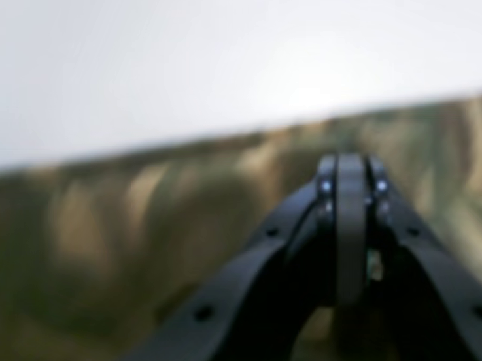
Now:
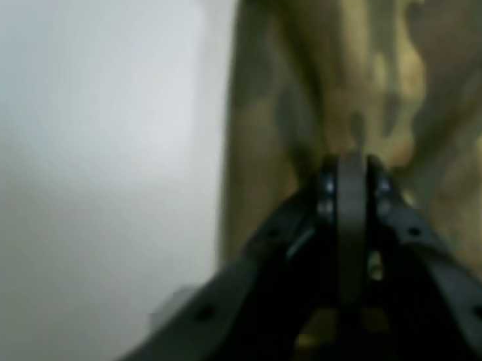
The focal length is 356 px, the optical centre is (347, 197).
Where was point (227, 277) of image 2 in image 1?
on the gripper
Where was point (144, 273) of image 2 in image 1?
out of view
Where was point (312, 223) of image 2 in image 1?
on the gripper
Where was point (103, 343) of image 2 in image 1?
out of view
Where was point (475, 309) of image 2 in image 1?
on the gripper
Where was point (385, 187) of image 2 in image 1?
on the gripper
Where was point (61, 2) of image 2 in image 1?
out of view
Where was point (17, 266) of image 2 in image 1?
out of view
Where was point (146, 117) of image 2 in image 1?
out of view
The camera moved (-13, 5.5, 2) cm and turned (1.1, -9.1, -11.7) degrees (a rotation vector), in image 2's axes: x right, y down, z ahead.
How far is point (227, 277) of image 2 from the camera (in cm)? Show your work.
In image 1: it moves with the camera, so can't triangulate
Estimated depth ≈ 7.1 cm
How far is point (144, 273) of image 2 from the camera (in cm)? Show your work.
In image 1: out of view, so can't triangulate
Estimated depth ≈ 12.3 cm
